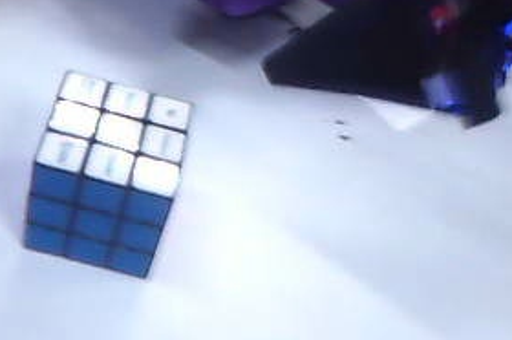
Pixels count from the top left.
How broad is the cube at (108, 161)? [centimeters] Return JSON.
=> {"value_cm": 5.5}
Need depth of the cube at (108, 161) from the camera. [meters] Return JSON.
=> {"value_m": 0.321}
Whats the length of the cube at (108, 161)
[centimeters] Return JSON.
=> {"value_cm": 7.8}
